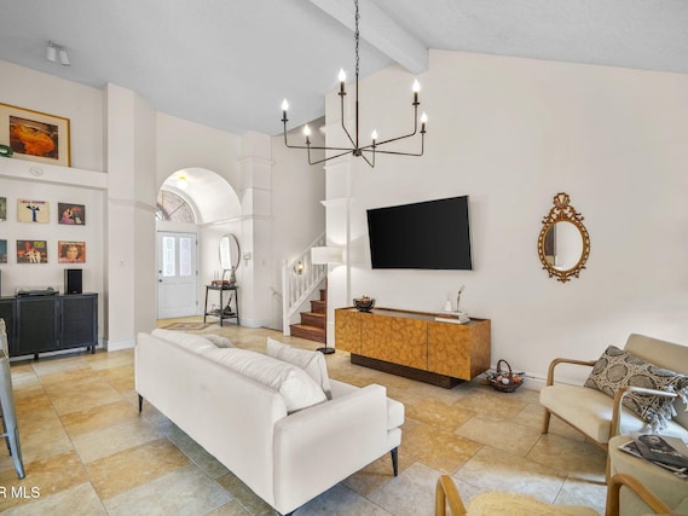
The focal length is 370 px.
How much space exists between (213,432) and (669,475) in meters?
2.18

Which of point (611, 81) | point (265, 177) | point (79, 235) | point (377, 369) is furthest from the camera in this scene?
point (265, 177)

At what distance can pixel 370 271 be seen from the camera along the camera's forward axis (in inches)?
206

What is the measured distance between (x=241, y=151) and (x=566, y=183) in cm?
596

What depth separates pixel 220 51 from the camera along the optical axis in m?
4.61

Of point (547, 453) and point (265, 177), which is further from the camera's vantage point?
point (265, 177)

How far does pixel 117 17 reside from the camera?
402 cm

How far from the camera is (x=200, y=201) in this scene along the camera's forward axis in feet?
27.5

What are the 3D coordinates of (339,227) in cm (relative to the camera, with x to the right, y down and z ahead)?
(-7, -46, 555)

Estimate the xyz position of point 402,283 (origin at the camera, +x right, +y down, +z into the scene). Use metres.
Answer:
(0.77, 0.34, 4.88)

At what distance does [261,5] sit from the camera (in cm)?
376

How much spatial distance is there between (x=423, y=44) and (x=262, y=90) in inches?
98.0

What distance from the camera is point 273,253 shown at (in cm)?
753

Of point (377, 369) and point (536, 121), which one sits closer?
point (536, 121)

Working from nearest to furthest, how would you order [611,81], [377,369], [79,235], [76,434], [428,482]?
[428,482], [76,434], [611,81], [377,369], [79,235]

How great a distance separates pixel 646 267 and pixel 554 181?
1094 millimetres

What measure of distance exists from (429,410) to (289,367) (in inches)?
75.8

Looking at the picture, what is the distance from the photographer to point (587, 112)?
3.46 meters

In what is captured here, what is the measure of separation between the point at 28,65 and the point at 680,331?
792 cm

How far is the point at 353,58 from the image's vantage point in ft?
15.6

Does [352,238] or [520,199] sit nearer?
[520,199]

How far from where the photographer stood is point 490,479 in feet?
7.42

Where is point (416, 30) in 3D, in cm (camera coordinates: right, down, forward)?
(82, -256, 414)
